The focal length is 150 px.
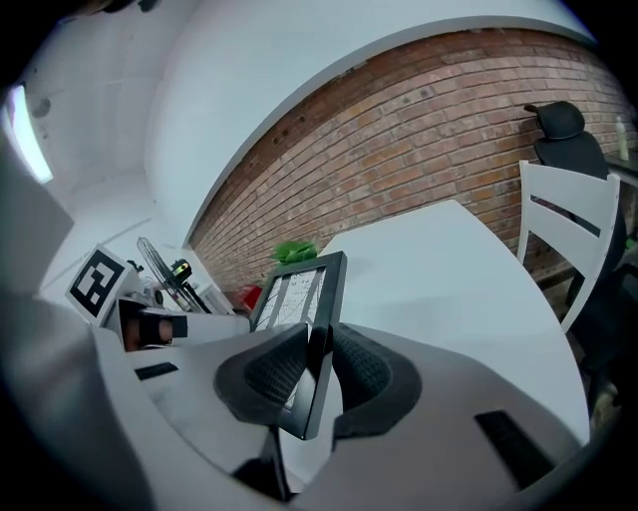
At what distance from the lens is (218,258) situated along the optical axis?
1734mm

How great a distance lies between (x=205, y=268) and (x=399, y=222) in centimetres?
283.6

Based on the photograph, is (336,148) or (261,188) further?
(261,188)

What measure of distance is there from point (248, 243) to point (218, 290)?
176.7cm

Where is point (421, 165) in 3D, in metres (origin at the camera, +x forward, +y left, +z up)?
(0.515, -0.420, 0.364)

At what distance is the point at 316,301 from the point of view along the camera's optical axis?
0.126 m

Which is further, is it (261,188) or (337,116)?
(261,188)

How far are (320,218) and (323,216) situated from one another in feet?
0.077

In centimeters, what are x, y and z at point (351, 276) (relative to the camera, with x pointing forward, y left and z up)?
(40.4, -8.3, -6.7)

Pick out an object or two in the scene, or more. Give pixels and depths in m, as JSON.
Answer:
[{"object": "table", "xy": [450, 269], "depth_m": 0.242}]

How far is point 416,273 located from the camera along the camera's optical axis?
28.7cm

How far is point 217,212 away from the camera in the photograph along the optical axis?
4.124ft

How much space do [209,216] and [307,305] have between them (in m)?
1.730

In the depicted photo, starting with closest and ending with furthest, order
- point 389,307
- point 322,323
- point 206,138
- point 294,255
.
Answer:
1. point 322,323
2. point 389,307
3. point 294,255
4. point 206,138

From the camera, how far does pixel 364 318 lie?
259 millimetres

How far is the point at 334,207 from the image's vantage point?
78.0 centimetres

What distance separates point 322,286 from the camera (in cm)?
13.1

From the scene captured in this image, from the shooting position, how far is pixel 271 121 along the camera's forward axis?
23.05 inches
